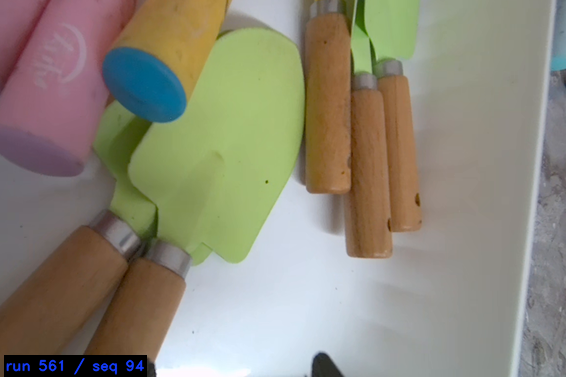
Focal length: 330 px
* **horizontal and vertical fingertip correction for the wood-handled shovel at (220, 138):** 0.6 cm to the left; 4.4 cm up.
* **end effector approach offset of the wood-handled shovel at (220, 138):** 6.3 cm.
